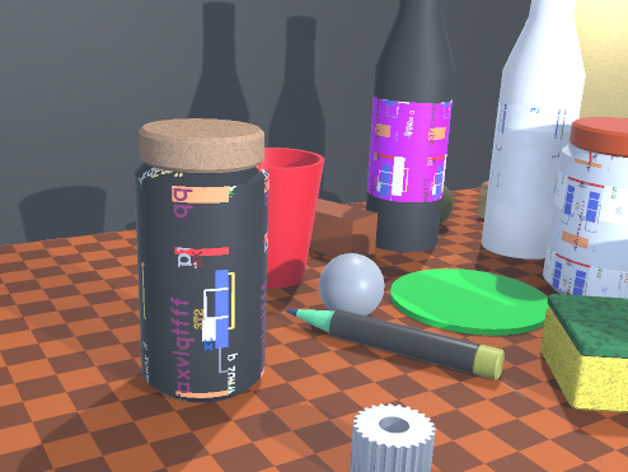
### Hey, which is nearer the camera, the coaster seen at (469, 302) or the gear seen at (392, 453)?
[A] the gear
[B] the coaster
A

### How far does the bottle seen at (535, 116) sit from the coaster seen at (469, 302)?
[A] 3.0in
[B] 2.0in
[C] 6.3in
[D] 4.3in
C

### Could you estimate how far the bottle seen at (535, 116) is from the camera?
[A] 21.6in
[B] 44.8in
A

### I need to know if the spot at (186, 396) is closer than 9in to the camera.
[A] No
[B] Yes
A

